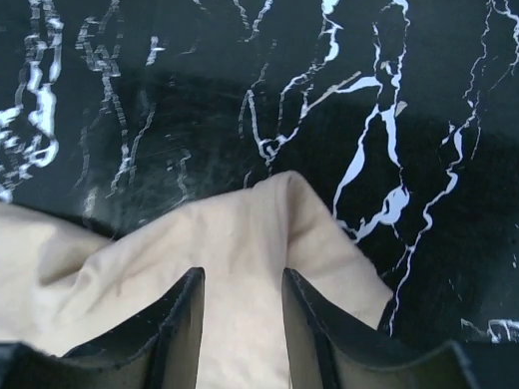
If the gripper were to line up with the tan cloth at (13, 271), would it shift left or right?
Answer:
Left
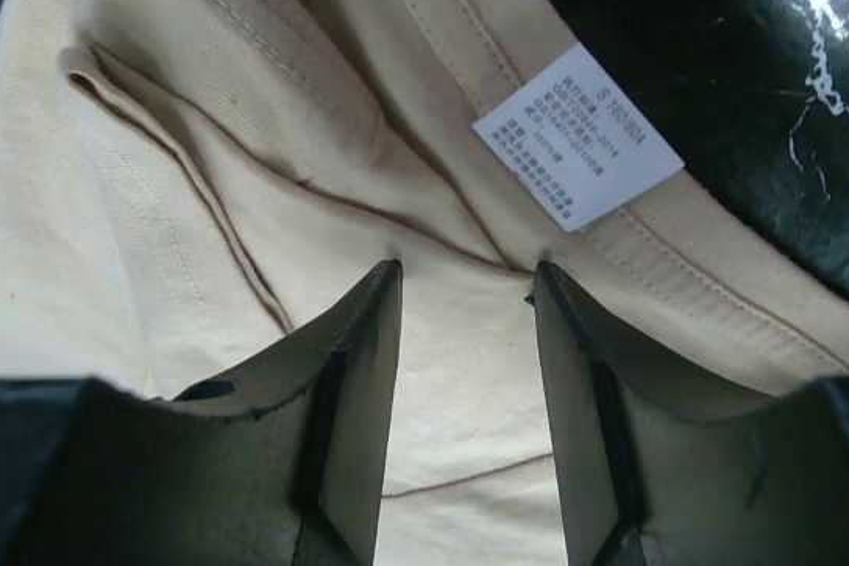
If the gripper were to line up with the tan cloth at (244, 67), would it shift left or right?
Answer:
Left
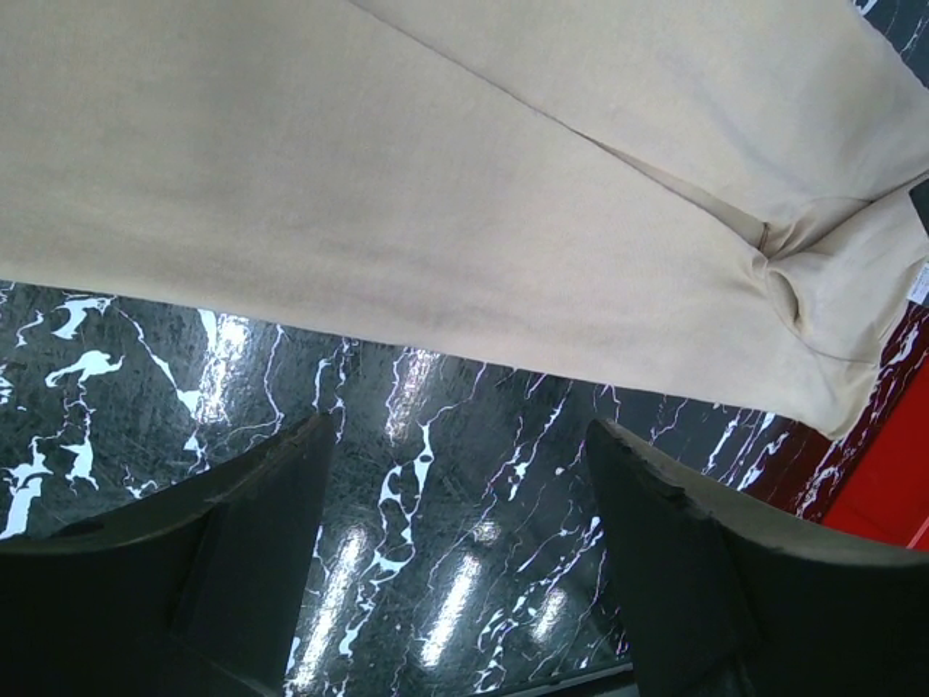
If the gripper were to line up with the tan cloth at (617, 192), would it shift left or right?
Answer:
Right
